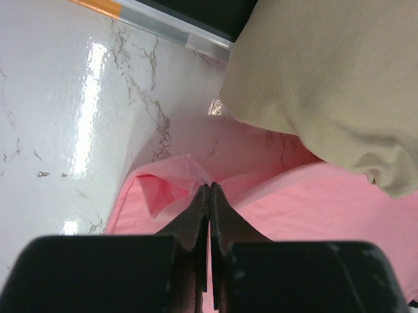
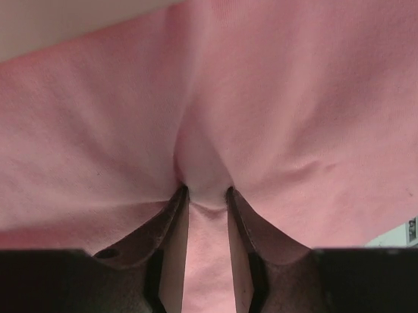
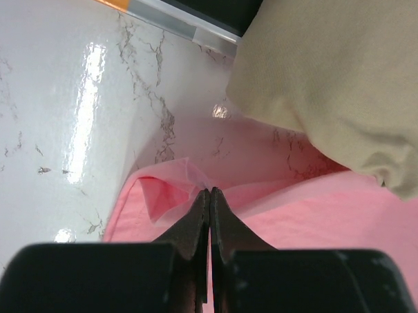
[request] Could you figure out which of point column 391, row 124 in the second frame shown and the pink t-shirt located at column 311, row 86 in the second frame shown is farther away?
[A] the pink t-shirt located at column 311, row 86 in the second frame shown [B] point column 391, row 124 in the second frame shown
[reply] [B] point column 391, row 124 in the second frame shown
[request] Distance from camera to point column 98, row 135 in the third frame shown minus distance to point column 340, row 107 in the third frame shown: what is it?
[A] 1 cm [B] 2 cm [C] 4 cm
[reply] [C] 4 cm
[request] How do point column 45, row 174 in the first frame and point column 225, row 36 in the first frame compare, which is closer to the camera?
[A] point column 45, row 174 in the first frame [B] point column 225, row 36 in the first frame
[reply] [B] point column 225, row 36 in the first frame
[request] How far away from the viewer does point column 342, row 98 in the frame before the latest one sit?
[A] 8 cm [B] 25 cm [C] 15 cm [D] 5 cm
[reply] [C] 15 cm
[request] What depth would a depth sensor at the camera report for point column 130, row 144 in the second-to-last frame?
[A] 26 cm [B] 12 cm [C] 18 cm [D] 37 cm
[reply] [B] 12 cm
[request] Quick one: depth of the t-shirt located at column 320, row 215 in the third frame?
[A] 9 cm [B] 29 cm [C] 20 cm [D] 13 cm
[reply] [B] 29 cm
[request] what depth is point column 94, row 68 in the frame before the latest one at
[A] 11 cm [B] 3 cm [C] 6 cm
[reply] [A] 11 cm
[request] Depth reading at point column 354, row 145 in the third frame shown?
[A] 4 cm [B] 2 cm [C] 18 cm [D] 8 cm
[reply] [C] 18 cm
